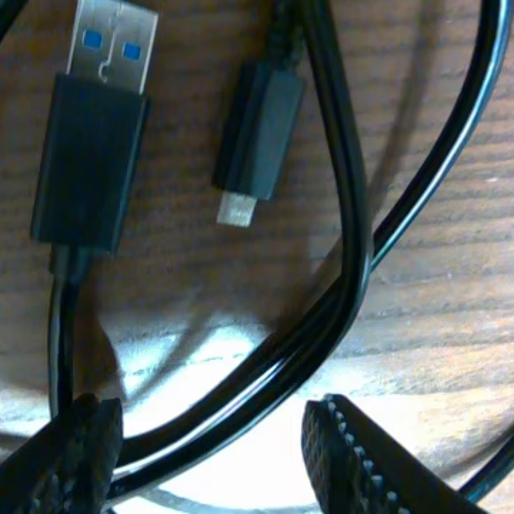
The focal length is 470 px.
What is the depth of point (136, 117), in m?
0.08
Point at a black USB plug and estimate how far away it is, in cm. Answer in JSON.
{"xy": [99, 112], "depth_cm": 7.4}
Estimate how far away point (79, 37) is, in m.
0.07
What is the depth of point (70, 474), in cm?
7.7
